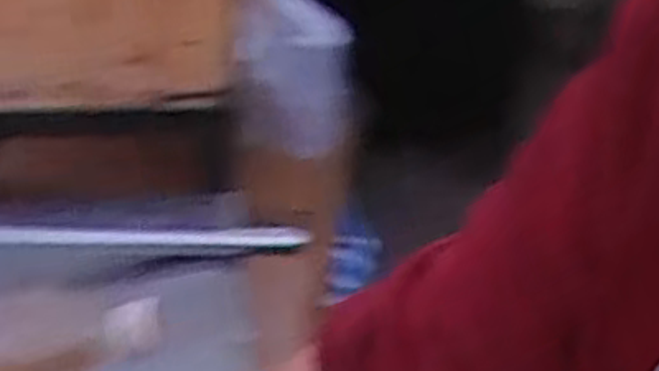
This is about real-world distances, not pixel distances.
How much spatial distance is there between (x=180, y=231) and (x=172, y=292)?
48 mm

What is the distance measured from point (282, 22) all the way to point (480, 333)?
3.474 feet

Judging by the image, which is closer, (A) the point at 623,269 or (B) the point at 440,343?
(A) the point at 623,269

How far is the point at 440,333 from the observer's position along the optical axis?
312mm

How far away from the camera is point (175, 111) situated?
80.5 centimetres

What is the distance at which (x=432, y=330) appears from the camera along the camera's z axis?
31.5 centimetres

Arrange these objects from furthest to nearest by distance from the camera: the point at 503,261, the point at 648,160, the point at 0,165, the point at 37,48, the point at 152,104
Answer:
the point at 37,48 → the point at 0,165 → the point at 152,104 → the point at 503,261 → the point at 648,160

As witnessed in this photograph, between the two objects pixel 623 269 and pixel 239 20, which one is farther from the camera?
pixel 239 20

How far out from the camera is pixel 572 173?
0.276 meters

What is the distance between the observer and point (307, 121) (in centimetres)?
130.0

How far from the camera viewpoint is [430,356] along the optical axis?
0.315 metres

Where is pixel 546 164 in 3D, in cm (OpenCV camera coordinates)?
(6.3, -0.6, 28.5)

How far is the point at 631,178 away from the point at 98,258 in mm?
527

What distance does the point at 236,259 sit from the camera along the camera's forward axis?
2.490ft

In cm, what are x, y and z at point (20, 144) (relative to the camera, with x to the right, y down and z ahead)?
(-26.2, -3.5, 80.9)

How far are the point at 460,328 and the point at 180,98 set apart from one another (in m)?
0.531

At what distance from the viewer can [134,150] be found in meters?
0.851

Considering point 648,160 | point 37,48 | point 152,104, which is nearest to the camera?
point 648,160

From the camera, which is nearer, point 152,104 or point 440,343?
point 440,343

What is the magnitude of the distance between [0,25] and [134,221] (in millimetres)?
304

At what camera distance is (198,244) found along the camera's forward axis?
2.447 ft

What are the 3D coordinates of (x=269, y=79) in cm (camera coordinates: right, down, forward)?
(-7.8, -13.6, 124.1)

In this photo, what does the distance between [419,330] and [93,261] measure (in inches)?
17.59
